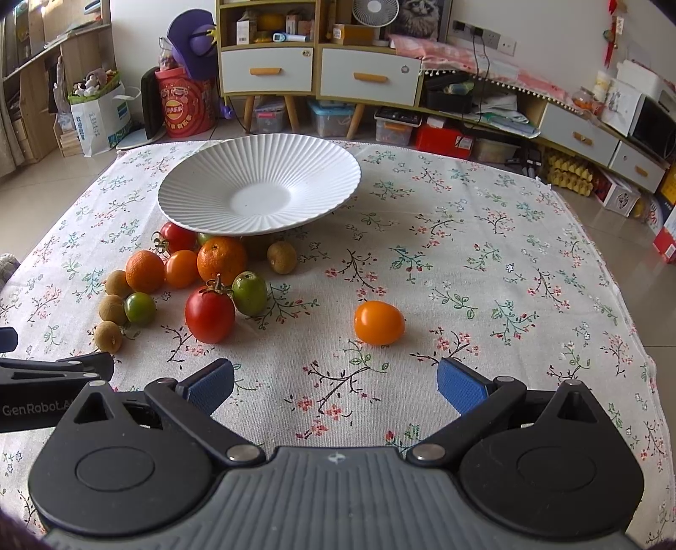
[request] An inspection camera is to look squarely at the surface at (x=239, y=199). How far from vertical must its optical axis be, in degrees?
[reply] 4
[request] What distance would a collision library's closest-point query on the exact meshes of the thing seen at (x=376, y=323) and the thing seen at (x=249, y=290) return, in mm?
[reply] 65
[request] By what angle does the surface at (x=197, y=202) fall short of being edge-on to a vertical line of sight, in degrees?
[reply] 64
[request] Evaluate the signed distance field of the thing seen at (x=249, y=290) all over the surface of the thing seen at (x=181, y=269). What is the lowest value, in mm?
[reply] 50
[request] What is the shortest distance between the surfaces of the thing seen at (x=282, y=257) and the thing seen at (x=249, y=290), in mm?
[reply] 28
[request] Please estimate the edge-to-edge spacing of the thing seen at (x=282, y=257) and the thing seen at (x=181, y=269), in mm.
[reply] 61
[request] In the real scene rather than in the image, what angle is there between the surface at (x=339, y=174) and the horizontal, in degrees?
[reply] 30
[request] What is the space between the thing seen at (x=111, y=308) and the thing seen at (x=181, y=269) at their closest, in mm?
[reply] 42
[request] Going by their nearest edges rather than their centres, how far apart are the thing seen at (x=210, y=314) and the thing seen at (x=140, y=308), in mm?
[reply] 42
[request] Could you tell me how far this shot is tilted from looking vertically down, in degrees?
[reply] 42
